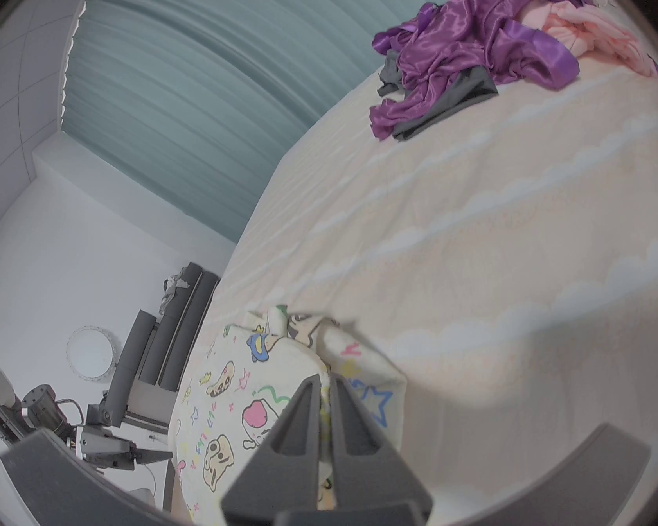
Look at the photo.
Query: Which is closer to where the photo was taken from, the spot at (266, 89) or the spot at (271, 189)? Reply in plain English.
Result: Going with the spot at (271, 189).
Query: How much farther away does the spot at (232, 113) sit than the spot at (216, 411)? Answer in inches. No need to be exact. Reply in plain English.
Result: My estimate is 41 inches.
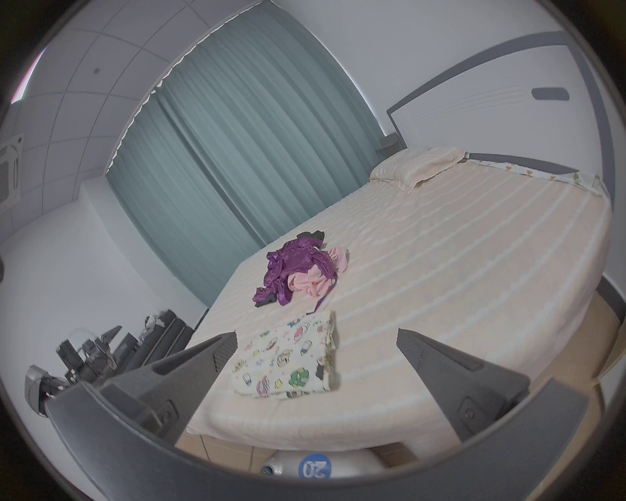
Query: Which is closer to where the photo was taken from, the spot at (439, 287) or the spot at (219, 149)? Reply in plain English.
Result: Going with the spot at (439, 287).
Query: How much farther away does the spot at (309, 317) sit than the spot at (289, 362)? Answer in inches. No need to be exact. Reply in plain English.
Result: My estimate is 4 inches.
